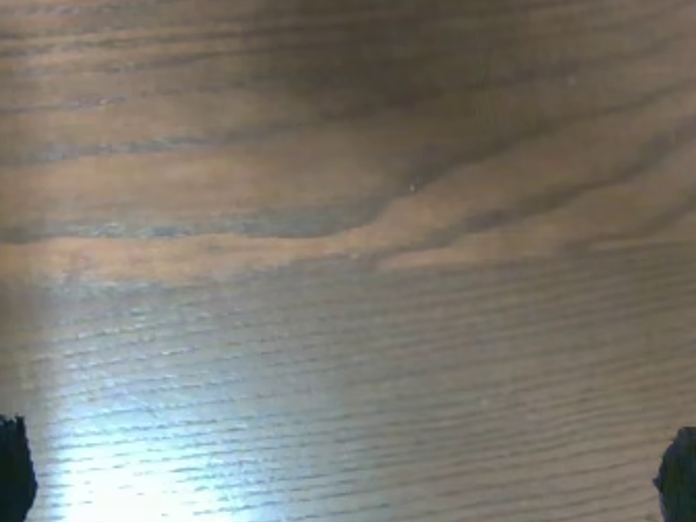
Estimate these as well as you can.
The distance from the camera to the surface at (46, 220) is 21.9cm.
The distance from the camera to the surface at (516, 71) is 23.3cm.
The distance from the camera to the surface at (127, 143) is 22.1cm.
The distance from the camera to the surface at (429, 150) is 23.1cm.
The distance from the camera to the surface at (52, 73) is 21.8cm.
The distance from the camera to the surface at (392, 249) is 23.1cm.
